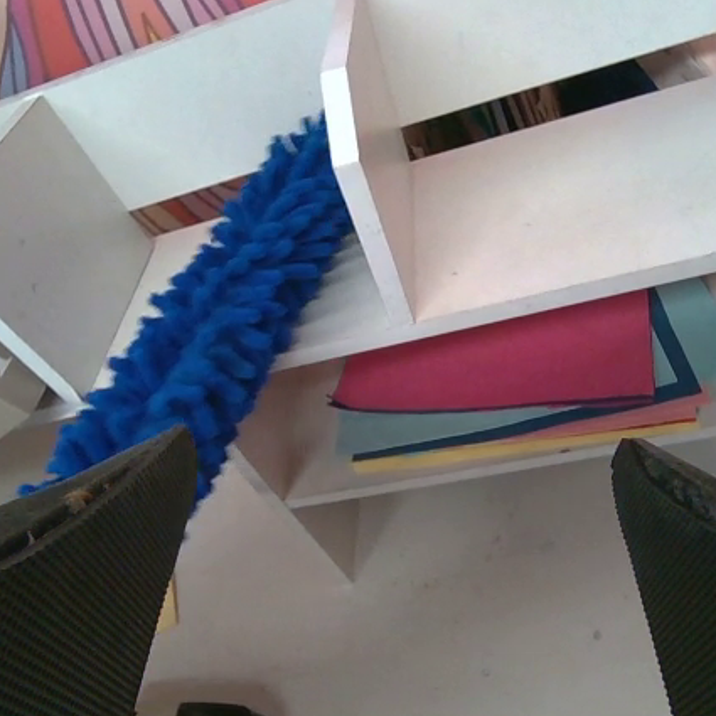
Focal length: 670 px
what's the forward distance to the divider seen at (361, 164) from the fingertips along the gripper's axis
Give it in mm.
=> 141
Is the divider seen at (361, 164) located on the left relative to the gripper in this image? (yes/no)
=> yes
